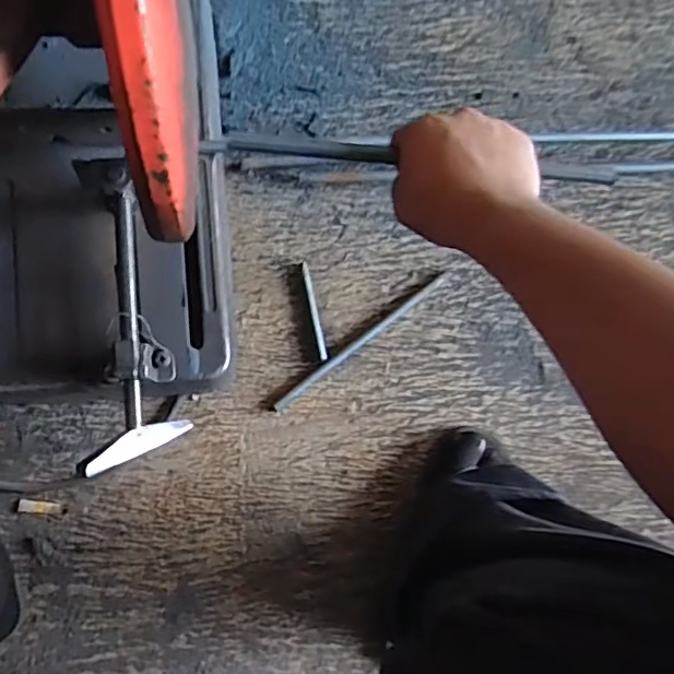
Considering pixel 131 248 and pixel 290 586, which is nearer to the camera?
pixel 131 248

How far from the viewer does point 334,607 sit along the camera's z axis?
0.659m

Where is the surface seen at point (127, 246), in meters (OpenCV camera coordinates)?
(-0.197, -0.084, 0.575)

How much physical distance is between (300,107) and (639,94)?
0.415m

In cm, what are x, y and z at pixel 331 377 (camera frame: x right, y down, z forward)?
(-0.7, 4.6, 69.0)

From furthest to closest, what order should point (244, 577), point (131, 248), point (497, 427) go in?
point (497, 427)
point (244, 577)
point (131, 248)

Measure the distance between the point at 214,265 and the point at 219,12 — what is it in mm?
320

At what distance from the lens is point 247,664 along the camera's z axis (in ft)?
2.071

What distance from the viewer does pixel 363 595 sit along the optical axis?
2.190 ft

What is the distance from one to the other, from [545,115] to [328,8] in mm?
287

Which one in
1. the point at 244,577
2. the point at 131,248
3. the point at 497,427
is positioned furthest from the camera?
the point at 497,427

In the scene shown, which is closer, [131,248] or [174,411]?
[131,248]

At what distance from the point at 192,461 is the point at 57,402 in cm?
15.6

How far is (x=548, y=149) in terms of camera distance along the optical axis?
0.776m

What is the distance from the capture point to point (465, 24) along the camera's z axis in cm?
78.6

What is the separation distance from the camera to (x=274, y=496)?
26.12 inches

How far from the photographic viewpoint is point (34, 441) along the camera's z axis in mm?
628

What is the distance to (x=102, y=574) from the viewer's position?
0.620m

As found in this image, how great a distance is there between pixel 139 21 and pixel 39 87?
385mm

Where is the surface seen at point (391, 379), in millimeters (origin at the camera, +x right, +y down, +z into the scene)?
(60, 49, 707)

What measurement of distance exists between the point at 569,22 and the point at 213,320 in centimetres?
57.6

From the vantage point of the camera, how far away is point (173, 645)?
0.621 m
